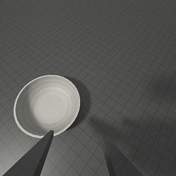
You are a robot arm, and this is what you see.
Order the bowl at (x=46, y=105) and the point at (x=80, y=162) by distance to the camera: which is closest?
Answer:
the point at (x=80, y=162)
Order the point at (x=34, y=134) and the point at (x=8, y=61) by distance to the camera: which is closest?
Answer:
the point at (x=34, y=134)
Order the point at (x=85, y=112) and the point at (x=54, y=53) by distance to the camera: which is closest?
Answer:
the point at (x=85, y=112)
